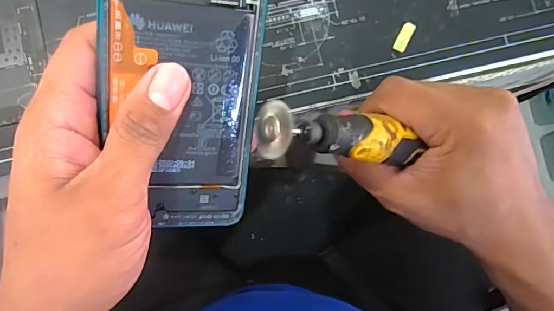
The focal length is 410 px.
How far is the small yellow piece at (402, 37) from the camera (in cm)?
29.9
